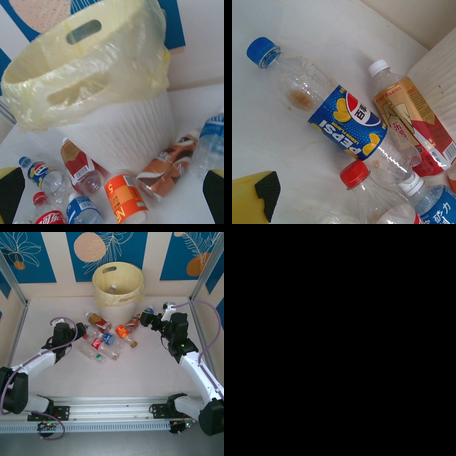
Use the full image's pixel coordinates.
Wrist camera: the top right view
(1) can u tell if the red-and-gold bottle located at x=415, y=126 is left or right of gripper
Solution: Right.
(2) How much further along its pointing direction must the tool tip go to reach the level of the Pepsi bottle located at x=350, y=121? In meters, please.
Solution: 0.101 m.
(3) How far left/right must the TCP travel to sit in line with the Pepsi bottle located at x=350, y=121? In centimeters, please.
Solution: 2.0 cm left.
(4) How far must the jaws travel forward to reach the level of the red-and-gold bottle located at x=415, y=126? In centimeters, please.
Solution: 14.3 cm.
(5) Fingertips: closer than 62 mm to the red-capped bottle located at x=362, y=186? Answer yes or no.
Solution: No.
